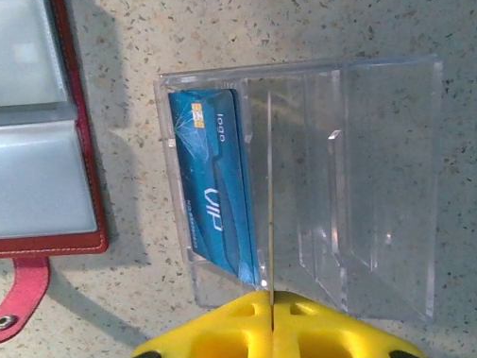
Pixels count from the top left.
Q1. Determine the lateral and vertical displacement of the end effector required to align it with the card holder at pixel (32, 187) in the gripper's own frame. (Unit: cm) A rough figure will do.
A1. left 13 cm, then down 2 cm

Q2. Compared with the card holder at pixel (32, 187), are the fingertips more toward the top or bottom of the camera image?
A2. bottom

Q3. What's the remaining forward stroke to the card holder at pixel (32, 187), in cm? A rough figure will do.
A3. approximately 10 cm

